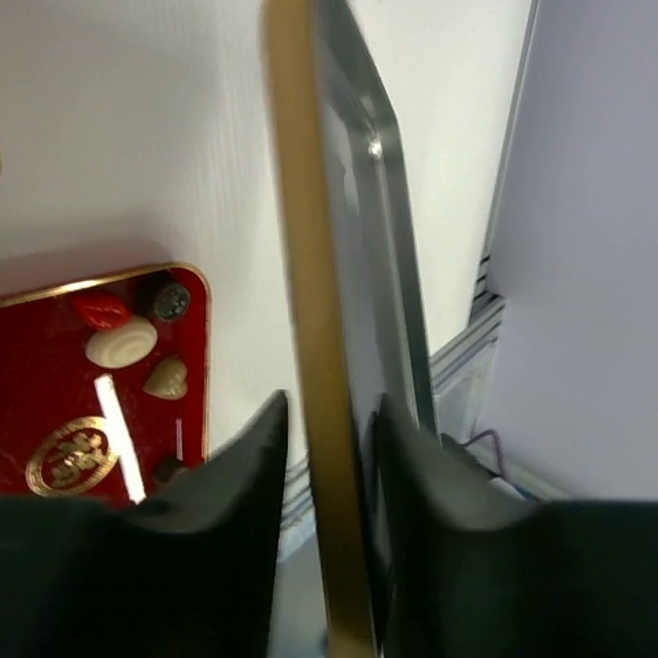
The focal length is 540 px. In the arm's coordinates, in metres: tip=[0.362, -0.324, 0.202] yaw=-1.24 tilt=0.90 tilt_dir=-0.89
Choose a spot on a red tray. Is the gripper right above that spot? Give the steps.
Red tray: pixel (8, 403)
Spot straight below the gripper: (31, 226)
Gap right in the image ~ -0.038 m
Gap up in the image ~ -0.084 m
Image right, in the arm's axes = (cos(yaw), sin(yaw)) = (cos(-1.24), sin(-1.24)) = (0.325, -0.946)
Image up, in the arm's axes = (-sin(yaw), cos(yaw)) = (0.946, 0.325)
Move = gap right * image right + gap up * image up = -0.038 * (0.325, -0.946) + (-0.084) * (0.946, 0.325) = (-0.092, 0.009) m
New position = tip + move = (0.362, -0.324) + (-0.092, 0.009) = (0.270, -0.315) m
Length of the move = sqrt((-0.092)**2 + 0.009**2) = 0.092 m
Lined up (within 0.02 m)? 0.092 >= 0.02, so no
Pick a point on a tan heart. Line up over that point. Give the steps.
Tan heart: pixel (167, 383)
Spot straight below the gripper: (31, 226)
Gap right in the image ~ 0.044 m
Gap up in the image ~ -0.118 m
Image right, in the arm's axes = (cos(yaw), sin(yaw)) = (cos(-1.24), sin(-1.24)) = (0.325, -0.946)
Image up, in the arm's axes = (-sin(yaw), cos(yaw)) = (0.946, 0.325)
Move = gap right * image right + gap up * image up = 0.044 * (0.325, -0.946) + (-0.118) * (0.946, 0.325) = (-0.097, -0.080) m
New position = tip + move = (0.362, -0.324) + (-0.097, -0.080) = (0.265, -0.404) m
Length of the move = sqrt((-0.097)**2 + (-0.080)**2) = 0.126 m
Lined up before the move (within 0.02 m)? 0.126 >= 0.02, so no
